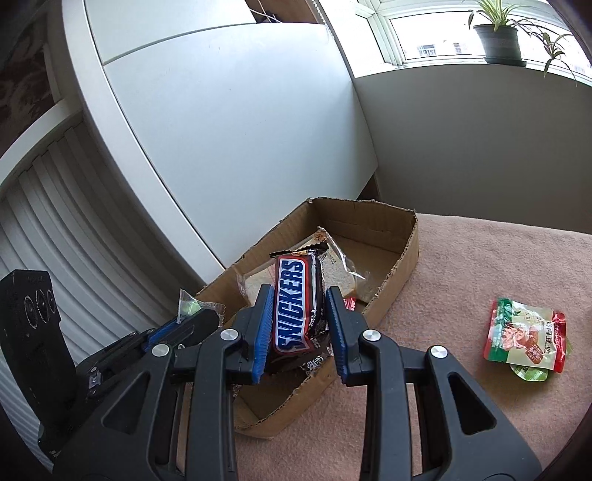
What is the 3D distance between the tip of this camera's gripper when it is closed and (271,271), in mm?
110

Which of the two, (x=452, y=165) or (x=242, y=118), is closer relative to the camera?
(x=242, y=118)

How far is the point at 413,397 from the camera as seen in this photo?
0.413 feet

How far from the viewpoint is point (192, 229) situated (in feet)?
0.939

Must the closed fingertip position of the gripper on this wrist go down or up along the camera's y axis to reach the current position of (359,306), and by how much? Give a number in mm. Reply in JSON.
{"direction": "down", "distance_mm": 39}

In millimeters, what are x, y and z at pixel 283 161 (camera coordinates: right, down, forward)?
(-26, -132, 407)

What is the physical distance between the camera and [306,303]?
0.355 ft

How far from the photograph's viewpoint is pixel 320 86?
46.4 centimetres

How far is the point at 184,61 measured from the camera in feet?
0.755

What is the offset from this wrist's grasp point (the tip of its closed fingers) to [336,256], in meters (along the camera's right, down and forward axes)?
(0.037, -0.015, 0.088)

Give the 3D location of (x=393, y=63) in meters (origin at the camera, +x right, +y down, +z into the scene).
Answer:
(0.545, -0.957, 0.934)

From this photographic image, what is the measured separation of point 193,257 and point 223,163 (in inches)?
5.63

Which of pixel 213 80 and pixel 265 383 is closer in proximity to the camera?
pixel 265 383

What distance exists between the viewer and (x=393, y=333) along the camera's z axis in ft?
0.608

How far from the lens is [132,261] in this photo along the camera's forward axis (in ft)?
1.070

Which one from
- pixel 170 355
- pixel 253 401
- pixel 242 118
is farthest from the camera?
pixel 242 118

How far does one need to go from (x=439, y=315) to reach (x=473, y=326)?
38 millimetres

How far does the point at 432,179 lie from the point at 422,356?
0.723m

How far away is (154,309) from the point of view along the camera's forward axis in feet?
1.188

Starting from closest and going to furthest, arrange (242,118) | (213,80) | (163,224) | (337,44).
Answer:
(163,224) < (213,80) < (242,118) < (337,44)

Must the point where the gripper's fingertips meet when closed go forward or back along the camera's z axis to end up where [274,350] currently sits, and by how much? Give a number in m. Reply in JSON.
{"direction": "back", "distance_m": 0.031}

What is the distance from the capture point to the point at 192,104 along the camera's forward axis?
0.851ft

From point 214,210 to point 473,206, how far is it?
75.5cm

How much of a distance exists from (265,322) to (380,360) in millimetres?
49

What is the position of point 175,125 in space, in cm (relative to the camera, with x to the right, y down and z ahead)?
(-16.2, -14.4, 24.8)

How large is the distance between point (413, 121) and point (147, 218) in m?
0.691

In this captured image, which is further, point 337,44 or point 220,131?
point 337,44
